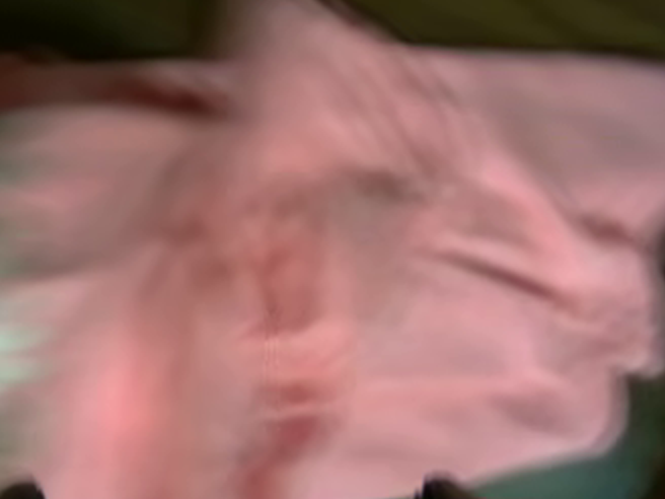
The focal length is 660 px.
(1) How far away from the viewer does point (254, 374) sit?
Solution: Somewhere near 26.1 centimetres.
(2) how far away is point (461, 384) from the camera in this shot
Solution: 33.3 centimetres or so.
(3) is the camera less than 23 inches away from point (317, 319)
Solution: Yes
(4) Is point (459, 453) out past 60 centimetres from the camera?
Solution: No
